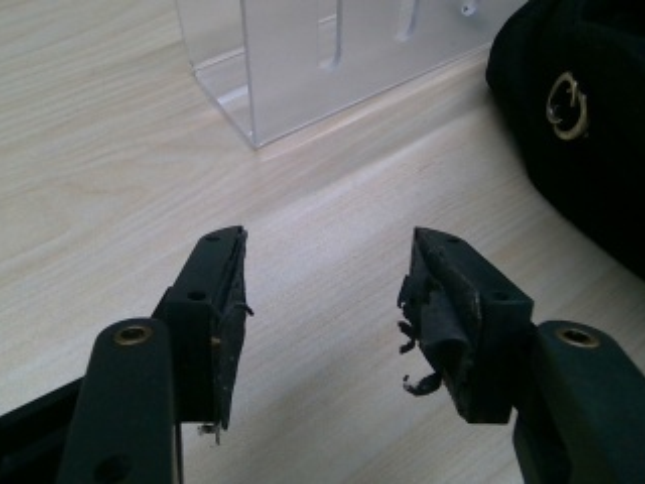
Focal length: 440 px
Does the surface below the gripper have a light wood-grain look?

Yes

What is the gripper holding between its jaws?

Nothing

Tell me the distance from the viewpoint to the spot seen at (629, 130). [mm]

152mm

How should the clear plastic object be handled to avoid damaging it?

Gently, without scratching it

